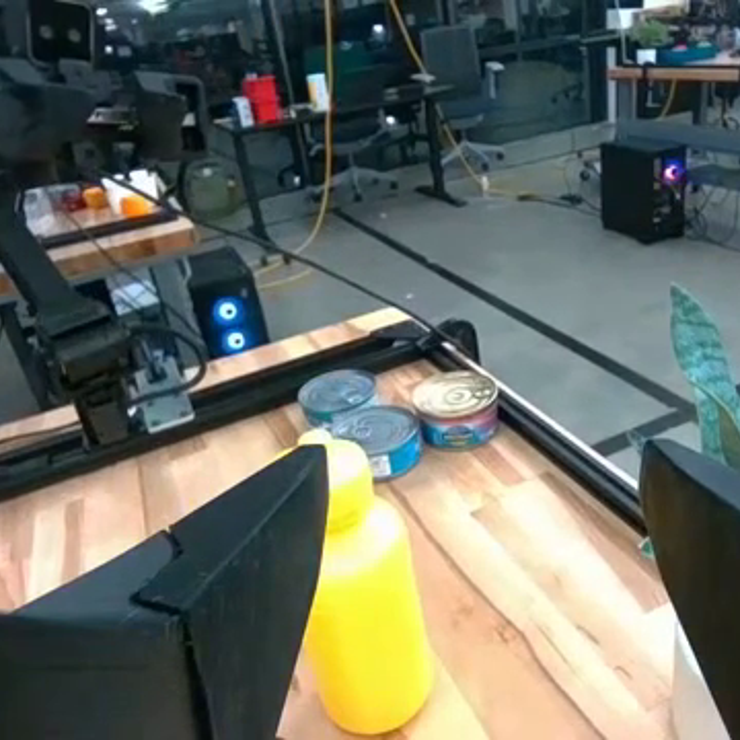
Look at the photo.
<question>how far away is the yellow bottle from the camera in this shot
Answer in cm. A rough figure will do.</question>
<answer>36cm.</answer>
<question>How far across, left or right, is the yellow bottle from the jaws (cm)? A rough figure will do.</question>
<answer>Left: 5cm.</answer>
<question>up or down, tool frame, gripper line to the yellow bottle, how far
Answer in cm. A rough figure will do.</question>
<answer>Down: 21cm.</answer>
